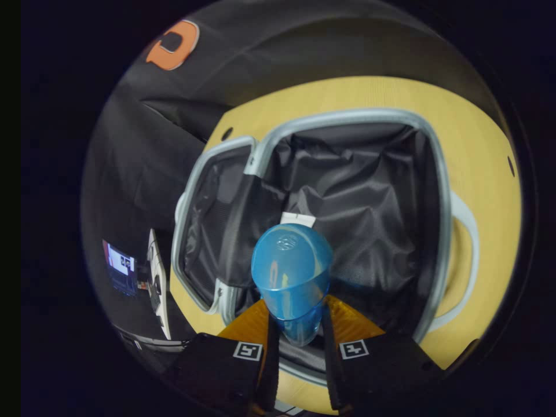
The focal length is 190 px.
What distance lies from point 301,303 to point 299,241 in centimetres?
3.4

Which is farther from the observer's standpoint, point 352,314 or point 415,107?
point 415,107

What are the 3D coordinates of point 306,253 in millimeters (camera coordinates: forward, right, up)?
(76, 12, -21)

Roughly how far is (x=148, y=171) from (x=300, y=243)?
817 mm

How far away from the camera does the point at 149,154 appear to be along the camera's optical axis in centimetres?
56.8

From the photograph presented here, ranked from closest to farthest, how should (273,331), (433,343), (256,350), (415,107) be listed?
(256,350) < (273,331) < (433,343) < (415,107)

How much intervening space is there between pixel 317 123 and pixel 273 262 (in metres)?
0.245

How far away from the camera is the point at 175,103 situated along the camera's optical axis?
16.57 inches

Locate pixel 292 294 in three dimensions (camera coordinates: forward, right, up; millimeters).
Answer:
(73, 6, -41)

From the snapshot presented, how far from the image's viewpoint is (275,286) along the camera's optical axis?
0.072 metres

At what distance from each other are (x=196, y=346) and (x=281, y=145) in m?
0.301

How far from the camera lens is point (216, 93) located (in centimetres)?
44.0

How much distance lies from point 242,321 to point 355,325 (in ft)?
0.215

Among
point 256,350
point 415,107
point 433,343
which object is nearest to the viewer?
point 256,350

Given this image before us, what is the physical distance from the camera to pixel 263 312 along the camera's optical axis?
0.103 m

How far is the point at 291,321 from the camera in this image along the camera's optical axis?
86mm

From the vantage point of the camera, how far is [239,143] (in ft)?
1.173

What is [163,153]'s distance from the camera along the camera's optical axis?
0.595 m

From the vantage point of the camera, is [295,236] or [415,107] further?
[415,107]

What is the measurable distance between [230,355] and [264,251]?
0.059 m

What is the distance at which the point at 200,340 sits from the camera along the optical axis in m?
0.065

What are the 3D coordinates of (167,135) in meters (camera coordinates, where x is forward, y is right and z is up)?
(0.524, -0.381, 0.291)
